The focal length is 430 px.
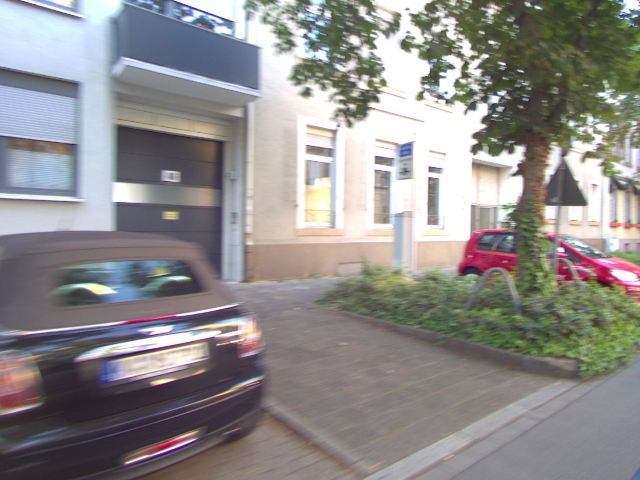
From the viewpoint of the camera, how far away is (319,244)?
10749 millimetres

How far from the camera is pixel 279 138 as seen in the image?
998 centimetres

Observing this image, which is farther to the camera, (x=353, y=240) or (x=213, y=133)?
(x=353, y=240)

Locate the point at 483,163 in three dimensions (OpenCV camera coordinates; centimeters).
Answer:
(632, -283, 1657)

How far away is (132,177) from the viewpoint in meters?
8.60

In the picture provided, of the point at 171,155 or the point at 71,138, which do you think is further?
the point at 171,155

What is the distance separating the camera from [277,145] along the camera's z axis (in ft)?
32.6

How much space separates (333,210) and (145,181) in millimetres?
4675

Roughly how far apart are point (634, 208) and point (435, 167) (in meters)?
18.5

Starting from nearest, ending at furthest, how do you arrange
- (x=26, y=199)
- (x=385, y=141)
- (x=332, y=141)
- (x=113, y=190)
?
(x=26, y=199)
(x=113, y=190)
(x=332, y=141)
(x=385, y=141)

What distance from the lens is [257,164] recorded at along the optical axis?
9613 mm

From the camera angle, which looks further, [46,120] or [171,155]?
[171,155]

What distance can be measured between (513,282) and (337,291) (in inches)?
114

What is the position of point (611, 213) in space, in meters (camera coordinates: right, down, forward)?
(16.00, -1.38, 23.50)

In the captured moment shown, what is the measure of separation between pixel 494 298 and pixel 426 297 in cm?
95

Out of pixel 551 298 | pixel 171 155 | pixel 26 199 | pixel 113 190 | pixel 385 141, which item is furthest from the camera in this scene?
pixel 385 141

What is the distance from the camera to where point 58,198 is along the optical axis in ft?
23.3

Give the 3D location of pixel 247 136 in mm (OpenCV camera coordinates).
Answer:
(-1578, -2169, 9411)

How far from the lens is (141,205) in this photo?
8.71m

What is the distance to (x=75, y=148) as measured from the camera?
292 inches

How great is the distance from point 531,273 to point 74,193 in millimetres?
7323

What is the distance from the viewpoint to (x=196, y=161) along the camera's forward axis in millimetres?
9421

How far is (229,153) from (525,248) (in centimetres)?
661
